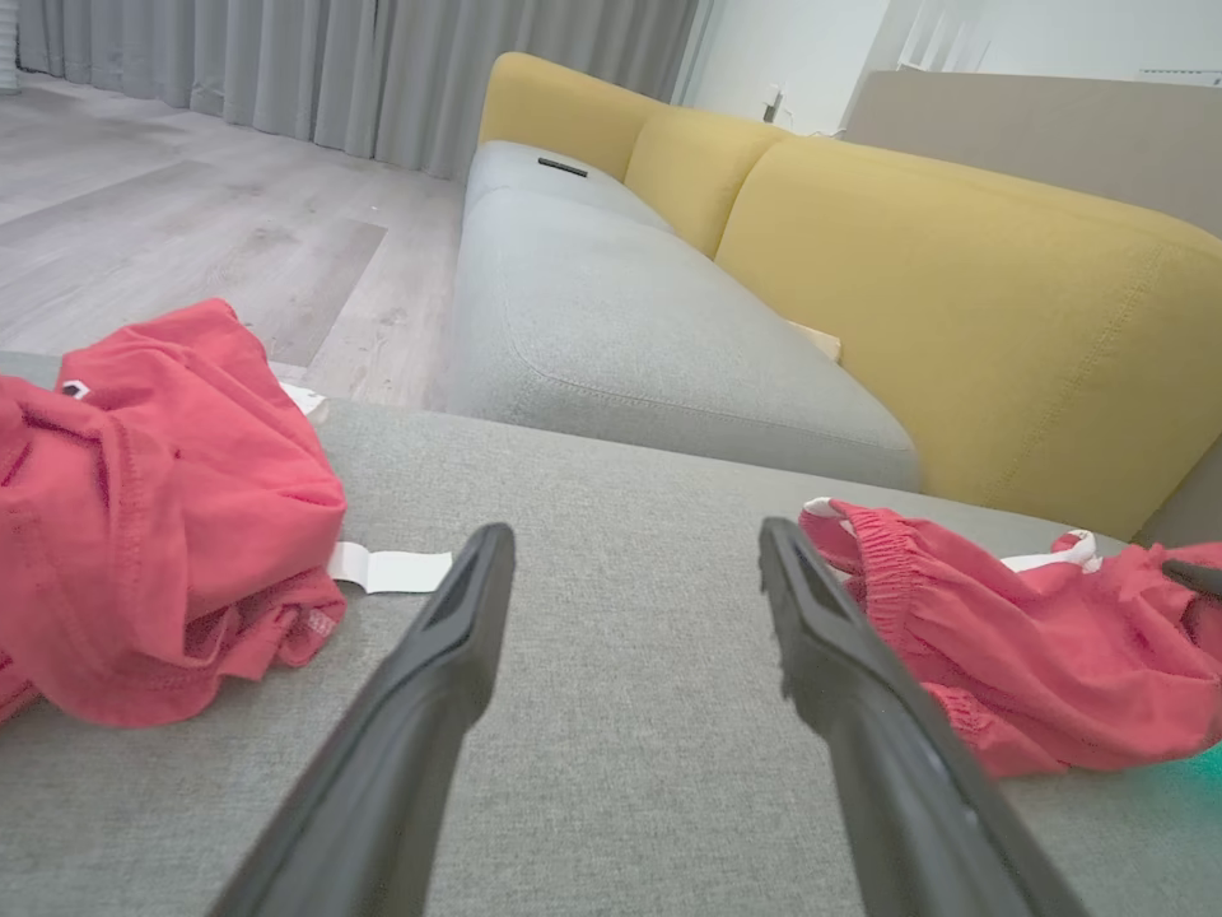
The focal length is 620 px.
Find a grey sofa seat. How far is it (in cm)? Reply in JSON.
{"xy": [618, 345], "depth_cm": 68.2}
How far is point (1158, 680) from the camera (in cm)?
27.7
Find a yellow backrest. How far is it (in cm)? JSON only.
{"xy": [1054, 322], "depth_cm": 70.4}
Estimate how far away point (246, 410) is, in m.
0.238
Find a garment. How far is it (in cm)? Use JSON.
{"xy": [75, 543], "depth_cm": 14.8}
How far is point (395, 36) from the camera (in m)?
2.971
